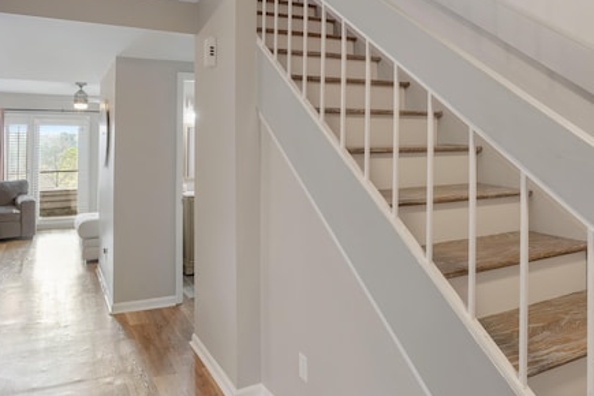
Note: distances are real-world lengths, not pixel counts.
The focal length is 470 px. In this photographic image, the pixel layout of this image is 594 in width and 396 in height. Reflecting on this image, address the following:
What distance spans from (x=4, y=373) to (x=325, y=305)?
215 centimetres

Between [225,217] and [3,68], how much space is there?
11.5 feet

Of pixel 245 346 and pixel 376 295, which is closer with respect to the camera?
pixel 376 295

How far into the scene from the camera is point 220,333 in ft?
9.01

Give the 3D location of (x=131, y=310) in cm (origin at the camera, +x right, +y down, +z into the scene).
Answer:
(-144, 98, 397)

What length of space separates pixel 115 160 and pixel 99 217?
6.22ft

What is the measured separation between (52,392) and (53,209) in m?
6.57

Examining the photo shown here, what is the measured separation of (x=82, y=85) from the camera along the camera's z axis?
5796mm

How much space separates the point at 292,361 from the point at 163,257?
221cm

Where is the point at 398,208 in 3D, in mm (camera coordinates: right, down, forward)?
(348, 37, 1663)

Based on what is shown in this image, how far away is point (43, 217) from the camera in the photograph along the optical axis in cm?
818

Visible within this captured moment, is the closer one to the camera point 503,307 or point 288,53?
point 503,307

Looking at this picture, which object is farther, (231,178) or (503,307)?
(231,178)

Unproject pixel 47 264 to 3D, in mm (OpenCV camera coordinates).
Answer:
(-3092, 820, 5603)

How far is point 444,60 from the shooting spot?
1349 mm

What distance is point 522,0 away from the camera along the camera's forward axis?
7.25 ft

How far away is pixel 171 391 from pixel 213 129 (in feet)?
5.06

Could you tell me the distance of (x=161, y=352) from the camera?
3.14 metres

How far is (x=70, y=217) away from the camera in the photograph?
27.6 ft

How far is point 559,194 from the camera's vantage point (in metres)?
1.05

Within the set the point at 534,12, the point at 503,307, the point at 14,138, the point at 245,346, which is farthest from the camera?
the point at 14,138

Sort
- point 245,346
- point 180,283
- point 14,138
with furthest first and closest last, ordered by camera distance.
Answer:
point 14,138
point 180,283
point 245,346

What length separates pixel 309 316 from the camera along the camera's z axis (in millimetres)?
2122
